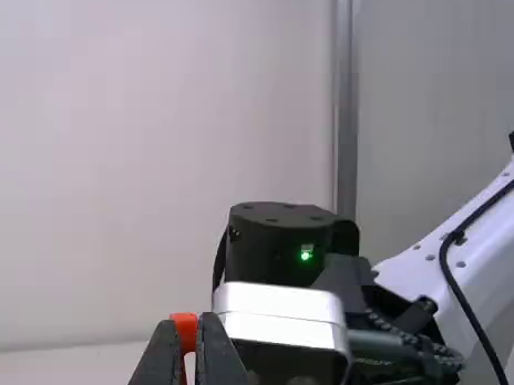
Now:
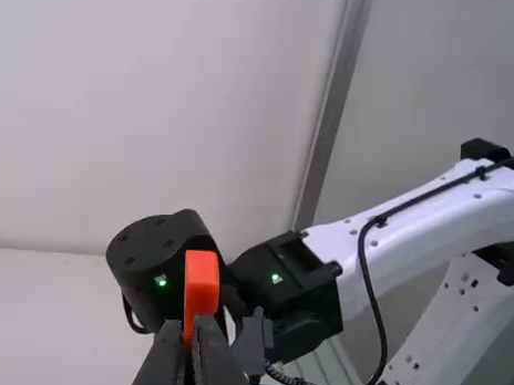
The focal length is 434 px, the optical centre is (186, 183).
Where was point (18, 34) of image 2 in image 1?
[20, 127]
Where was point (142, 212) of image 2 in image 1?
[171, 286]
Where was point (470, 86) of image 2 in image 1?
[484, 90]
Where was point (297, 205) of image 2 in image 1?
hidden
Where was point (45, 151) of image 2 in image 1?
[62, 237]
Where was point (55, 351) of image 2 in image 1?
out of view
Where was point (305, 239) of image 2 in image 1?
moved
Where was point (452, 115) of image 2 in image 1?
[475, 123]
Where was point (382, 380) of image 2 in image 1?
out of view
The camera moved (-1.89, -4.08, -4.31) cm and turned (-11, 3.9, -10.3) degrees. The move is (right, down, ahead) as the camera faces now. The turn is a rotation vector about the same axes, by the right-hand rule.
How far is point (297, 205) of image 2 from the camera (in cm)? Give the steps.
In image 1: hidden, so can't triangulate
Estimated depth ≈ 95.4 cm
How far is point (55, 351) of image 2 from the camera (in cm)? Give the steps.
In image 1: out of view, so can't triangulate
Estimated depth ≈ 72.6 cm
